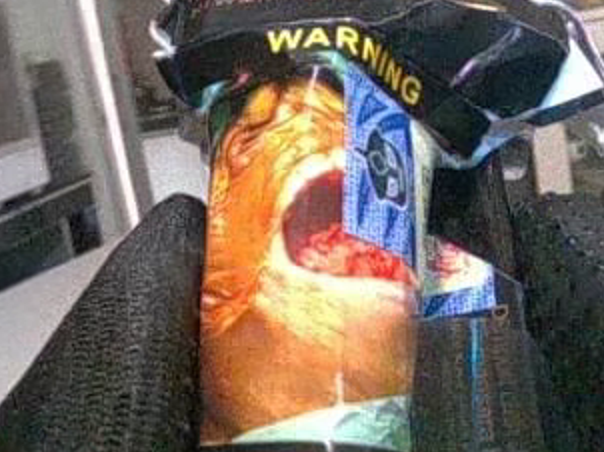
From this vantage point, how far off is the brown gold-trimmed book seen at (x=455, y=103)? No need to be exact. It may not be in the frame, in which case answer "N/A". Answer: N/A
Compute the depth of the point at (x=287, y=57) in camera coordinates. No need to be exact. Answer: 87mm
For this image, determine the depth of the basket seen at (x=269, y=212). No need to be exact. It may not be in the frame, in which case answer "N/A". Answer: N/A
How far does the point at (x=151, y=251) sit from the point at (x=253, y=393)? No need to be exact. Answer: 19mm
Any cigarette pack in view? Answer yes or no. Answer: yes
